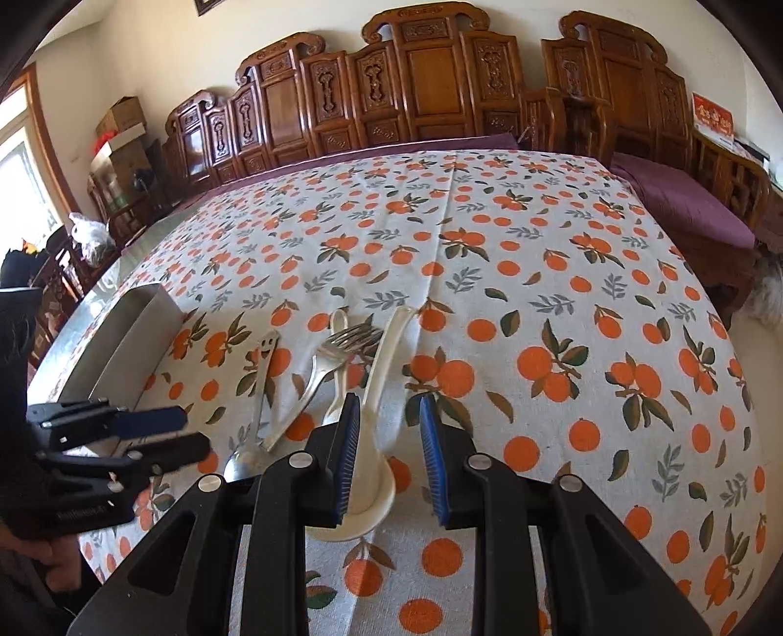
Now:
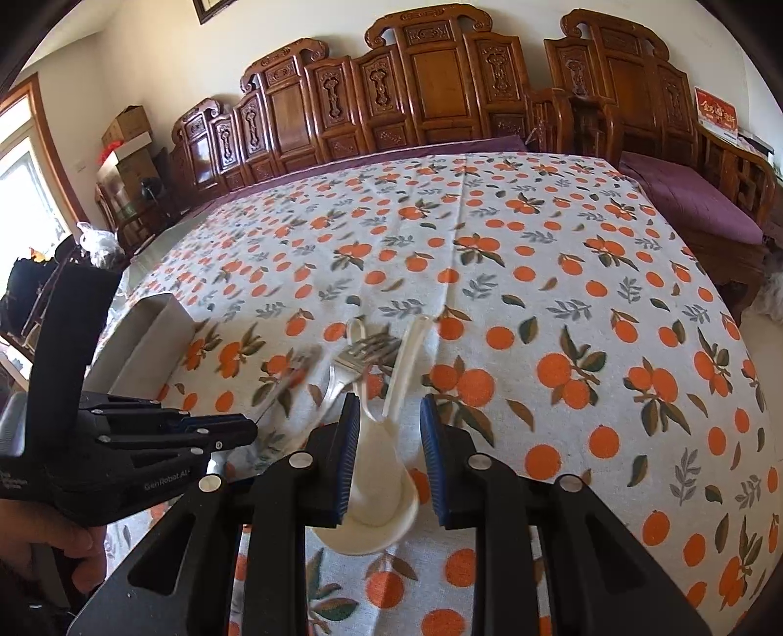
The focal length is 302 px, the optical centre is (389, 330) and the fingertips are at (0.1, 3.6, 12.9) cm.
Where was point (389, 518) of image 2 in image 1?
[367, 505]
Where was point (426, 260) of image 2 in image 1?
[411, 253]
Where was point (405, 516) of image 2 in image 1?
[383, 504]
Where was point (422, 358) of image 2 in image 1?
[403, 349]
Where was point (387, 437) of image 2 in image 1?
[367, 425]
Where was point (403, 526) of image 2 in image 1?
[381, 514]
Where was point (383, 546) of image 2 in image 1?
[361, 533]
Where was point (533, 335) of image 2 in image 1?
[514, 328]
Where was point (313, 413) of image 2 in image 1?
[295, 402]
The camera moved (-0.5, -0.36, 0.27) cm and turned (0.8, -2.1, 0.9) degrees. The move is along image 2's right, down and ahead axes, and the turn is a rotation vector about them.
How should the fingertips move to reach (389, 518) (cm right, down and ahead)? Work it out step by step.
Same point in image 1: (367, 505)
Lens distortion: too large to triangulate
Estimated depth: about 13.0 cm
Right of the camera: about 0.0 cm
Down from the camera: about 9.4 cm
Offset = (right, down, depth) - fingertips = (0.0, 9.4, 13.0) - (0.1, 3.6, 12.9) = (-0.1, 5.8, 0.1) cm
Between the fingers? no
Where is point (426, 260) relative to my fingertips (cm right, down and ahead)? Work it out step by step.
Same point in image 1: (411, 253)
Lens distortion: small
With the camera's turn undone = (411, 253) rotated by (-0.8, 2.1, -0.9) degrees = (421, 257)
Disparity in x = 421 - 426 = -5 px, too small to triangulate
Estimated depth: about 28.8 cm
Right of the camera: about 3.6 cm
Down from the camera: about -6.9 cm
Offset = (right, down, depth) - fingertips = (3.6, -6.9, 28.8) - (0.1, 3.6, 12.9) = (3.5, -10.5, 15.9) cm
Between the fingers? no
